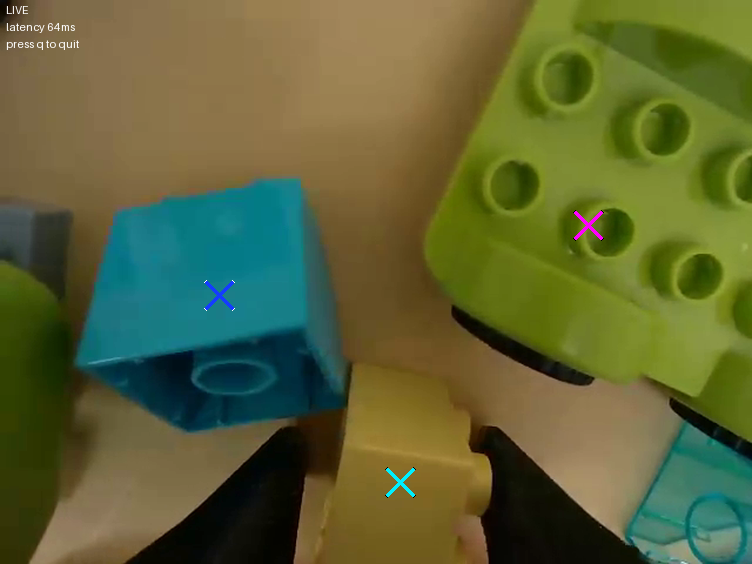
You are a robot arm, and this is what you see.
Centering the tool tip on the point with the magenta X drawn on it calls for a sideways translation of 0.029 m to the right.
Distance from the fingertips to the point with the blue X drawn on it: 0.051 m.
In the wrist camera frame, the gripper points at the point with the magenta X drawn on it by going up.
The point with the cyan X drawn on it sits 0.024 m from the gripper's fingertips.
